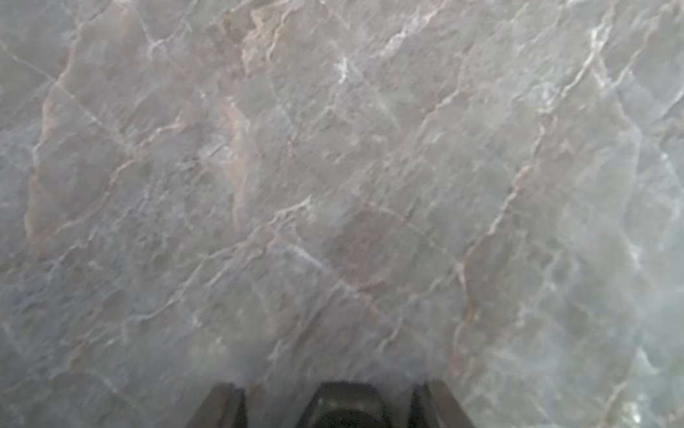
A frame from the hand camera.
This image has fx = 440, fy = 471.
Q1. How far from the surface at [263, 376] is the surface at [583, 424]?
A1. 7.2 cm

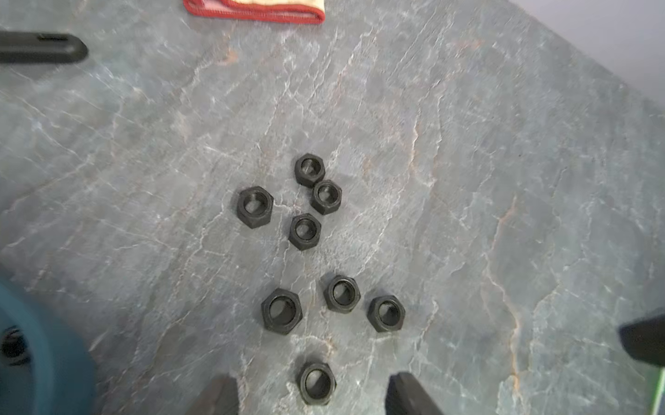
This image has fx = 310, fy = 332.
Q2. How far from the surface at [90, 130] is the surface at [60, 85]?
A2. 4.6 cm

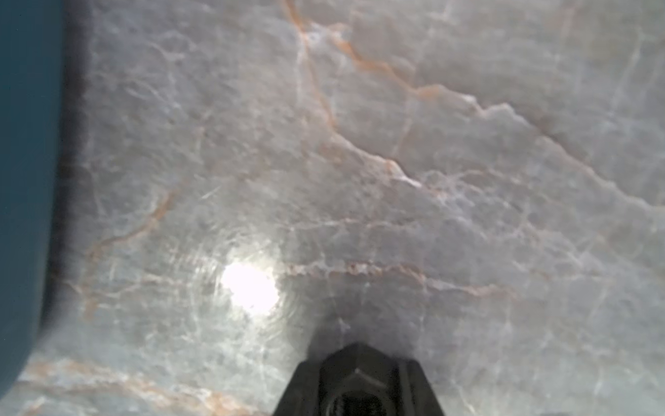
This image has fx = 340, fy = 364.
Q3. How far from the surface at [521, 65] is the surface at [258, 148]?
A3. 6.1 cm

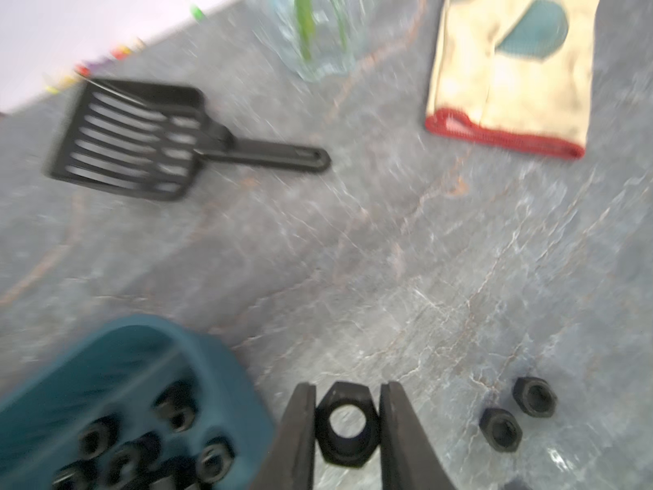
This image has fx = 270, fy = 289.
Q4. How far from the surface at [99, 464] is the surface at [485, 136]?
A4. 38.0 cm

